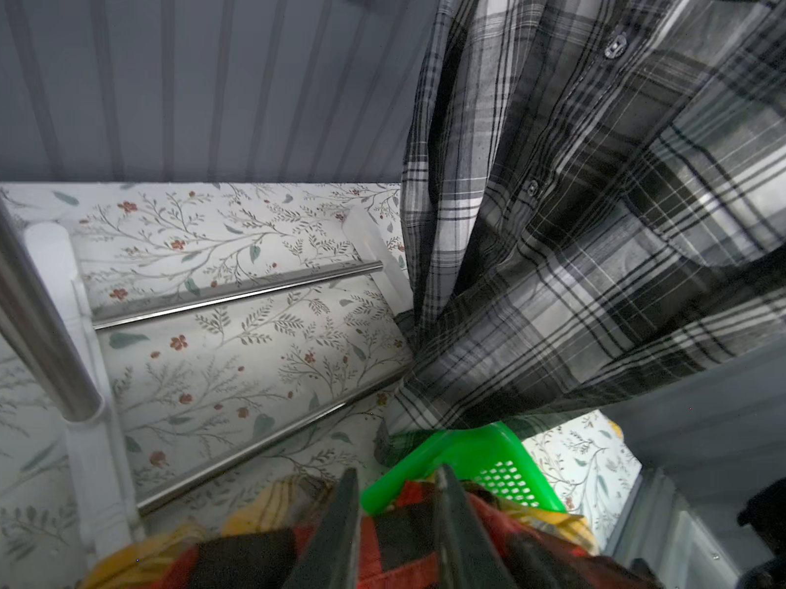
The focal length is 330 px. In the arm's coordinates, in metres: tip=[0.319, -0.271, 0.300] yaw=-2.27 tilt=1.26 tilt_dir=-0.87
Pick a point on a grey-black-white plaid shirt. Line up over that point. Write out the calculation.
Grey-black-white plaid shirt: at (635, 176)
Where the gripper would land: (244, 572)
Gap right in the picture ~ 0.147 m
Gap up in the picture ~ 0.177 m
Picture right, in the arm's axes = (cos(yaw), sin(yaw)) = (cos(-2.27), sin(-2.27)) = (-0.644, -0.765)
Picture up, in the arm's axes = (-sin(yaw), cos(yaw)) = (0.765, -0.644)
Move = gap right * picture right + gap up * picture up = 0.147 * (-0.644, -0.765) + 0.177 * (0.765, -0.644) = (0.041, -0.226) m
Goal = tip + move = (0.319, -0.271) + (0.041, -0.226) = (0.360, -0.497) m
Distance to move = sqrt(0.041**2 + (-0.226)**2) = 0.230 m
Lined up before moving (within 0.02 m)? 0.230 >= 0.02, so no
